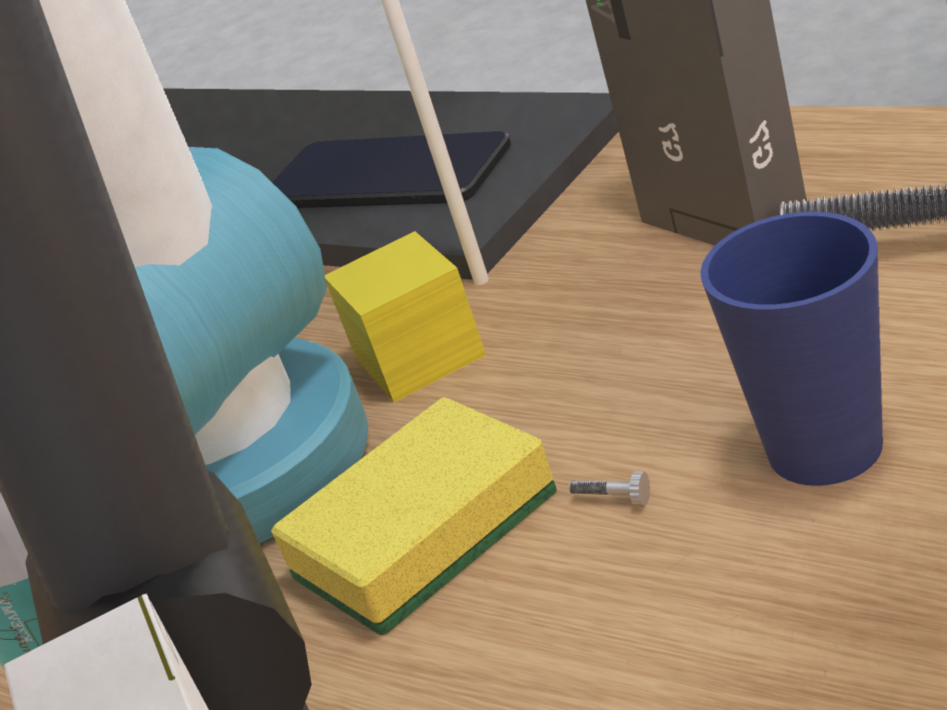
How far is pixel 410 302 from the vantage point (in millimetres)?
746

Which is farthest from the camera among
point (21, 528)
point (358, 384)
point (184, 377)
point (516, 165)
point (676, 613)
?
point (516, 165)

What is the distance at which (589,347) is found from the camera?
0.757m

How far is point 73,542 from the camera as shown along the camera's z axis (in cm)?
42.2

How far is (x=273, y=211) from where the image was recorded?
0.690m

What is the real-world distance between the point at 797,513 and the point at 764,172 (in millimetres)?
207

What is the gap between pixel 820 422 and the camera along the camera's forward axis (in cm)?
60.5

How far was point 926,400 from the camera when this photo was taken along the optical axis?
2.144 ft

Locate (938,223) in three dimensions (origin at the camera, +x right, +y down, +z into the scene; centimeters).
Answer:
(22.9, -6.5, 76.1)

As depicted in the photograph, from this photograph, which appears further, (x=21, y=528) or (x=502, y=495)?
(x=502, y=495)

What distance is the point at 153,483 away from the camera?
422 mm

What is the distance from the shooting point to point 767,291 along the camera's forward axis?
634mm

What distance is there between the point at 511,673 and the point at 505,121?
0.456 meters

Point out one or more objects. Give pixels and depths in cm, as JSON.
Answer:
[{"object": "phone", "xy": [387, 170], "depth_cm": 92.9}, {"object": "sponge", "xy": [414, 513], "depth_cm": 63.8}]

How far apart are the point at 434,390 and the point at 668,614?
0.696 feet

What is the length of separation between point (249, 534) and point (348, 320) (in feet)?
0.988

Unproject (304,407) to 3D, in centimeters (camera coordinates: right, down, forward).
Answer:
(-7.9, 2.4, 71.9)
